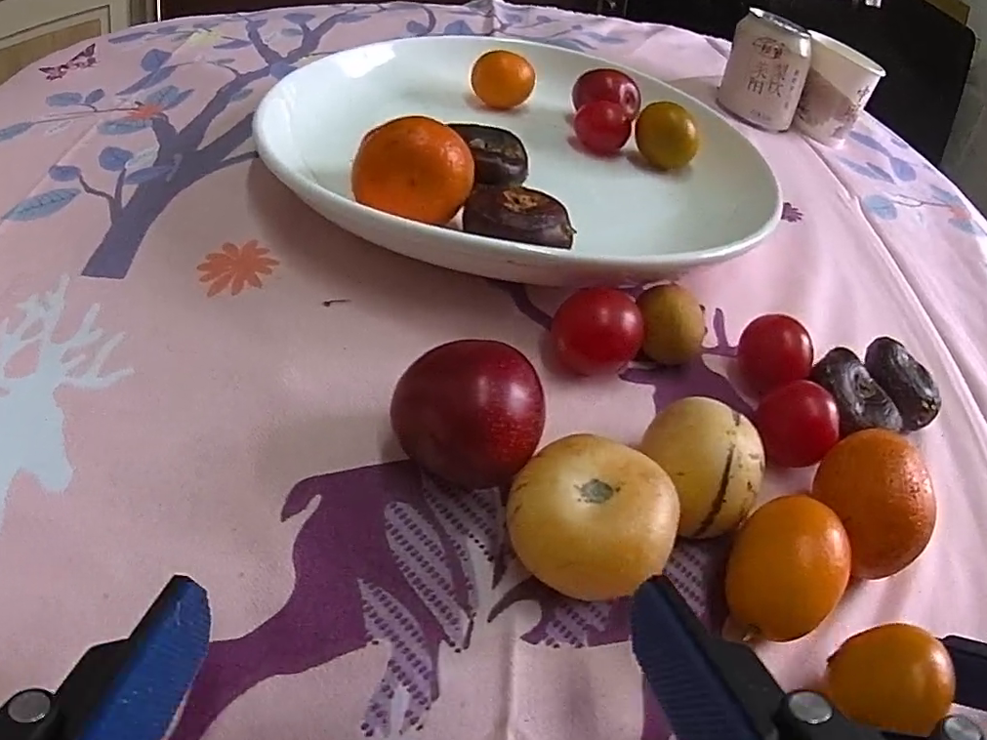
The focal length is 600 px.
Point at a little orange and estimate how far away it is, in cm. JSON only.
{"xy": [414, 168], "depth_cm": 20.9}
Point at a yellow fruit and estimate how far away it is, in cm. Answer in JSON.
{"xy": [701, 441], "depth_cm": 14.8}
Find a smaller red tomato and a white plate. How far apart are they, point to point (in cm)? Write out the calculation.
Smaller red tomato: at (598, 327), depth ≈ 18.2 cm
White plate: at (641, 226), depth ≈ 25.0 cm
Gap in the image plane ≈ 7.5 cm
Depth gap = 25.0 - 18.2 = 6.8 cm
Total distance = √(gap in the image plane² + depth gap²) = √(7.5² + 6.8²) = 10.1 cm
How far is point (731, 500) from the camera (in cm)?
14.6
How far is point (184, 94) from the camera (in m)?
0.339
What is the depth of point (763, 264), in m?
0.251
